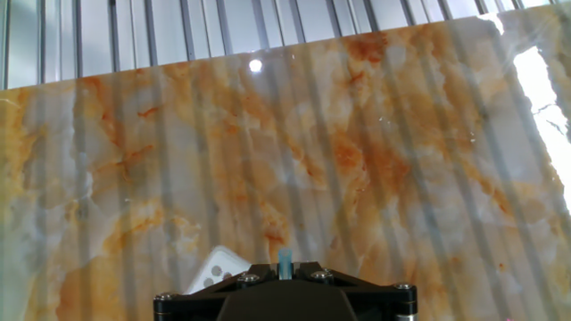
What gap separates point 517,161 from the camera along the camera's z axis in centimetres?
38.5

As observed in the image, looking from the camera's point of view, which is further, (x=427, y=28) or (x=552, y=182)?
(x=427, y=28)

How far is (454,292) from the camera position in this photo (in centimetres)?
35.2

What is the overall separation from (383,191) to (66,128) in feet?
1.048

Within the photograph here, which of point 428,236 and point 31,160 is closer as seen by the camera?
point 428,236

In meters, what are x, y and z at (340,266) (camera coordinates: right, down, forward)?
(0.046, 0.090, 0.361)

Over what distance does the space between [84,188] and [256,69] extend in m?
0.206

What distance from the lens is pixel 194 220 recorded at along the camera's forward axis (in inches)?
14.83

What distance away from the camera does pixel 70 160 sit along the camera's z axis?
1.301 feet

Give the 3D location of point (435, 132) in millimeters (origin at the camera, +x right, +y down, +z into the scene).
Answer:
(144, -33, 396)

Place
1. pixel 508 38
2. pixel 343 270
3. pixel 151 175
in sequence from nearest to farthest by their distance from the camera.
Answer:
pixel 343 270, pixel 151 175, pixel 508 38

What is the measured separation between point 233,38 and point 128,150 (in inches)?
6.29

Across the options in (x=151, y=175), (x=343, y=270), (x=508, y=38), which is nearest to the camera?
(x=343, y=270)

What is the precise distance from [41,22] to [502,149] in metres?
0.503

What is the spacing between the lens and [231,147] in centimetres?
39.7

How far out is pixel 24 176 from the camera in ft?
1.290

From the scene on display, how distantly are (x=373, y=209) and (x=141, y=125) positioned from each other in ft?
0.797

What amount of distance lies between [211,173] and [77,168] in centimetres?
13.2

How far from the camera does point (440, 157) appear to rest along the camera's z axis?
15.29 inches

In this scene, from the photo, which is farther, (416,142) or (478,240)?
(416,142)

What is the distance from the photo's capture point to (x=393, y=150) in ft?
1.285

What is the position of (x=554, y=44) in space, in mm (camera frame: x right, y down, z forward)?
(278, -128, 421)
